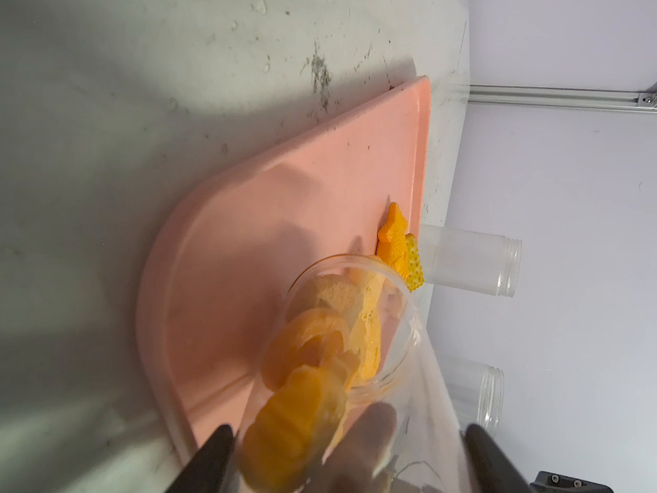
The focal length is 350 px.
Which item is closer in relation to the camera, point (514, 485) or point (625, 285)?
point (514, 485)

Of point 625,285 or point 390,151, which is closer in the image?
point 390,151

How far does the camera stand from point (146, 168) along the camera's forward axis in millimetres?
87

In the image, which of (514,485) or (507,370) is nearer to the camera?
(514,485)

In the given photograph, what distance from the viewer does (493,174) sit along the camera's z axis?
821 mm

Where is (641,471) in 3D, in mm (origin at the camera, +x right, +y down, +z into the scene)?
(650, 435, 683)

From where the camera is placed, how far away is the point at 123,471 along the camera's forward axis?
0.097 meters

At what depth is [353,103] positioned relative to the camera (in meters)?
0.192

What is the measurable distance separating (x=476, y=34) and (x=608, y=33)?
0.213m

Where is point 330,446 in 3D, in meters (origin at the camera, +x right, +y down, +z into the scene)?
(0.001, 0.038, 0.072)

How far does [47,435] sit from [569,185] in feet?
3.039

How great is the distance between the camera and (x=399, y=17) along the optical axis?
24.1cm

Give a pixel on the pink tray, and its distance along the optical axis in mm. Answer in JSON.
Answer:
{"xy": [293, 206], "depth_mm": 146}

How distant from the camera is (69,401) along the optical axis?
8.1cm

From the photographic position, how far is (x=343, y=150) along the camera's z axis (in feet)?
0.599

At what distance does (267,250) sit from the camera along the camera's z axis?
0.443ft

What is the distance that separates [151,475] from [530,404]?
88.3cm

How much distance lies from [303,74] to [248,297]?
0.085m
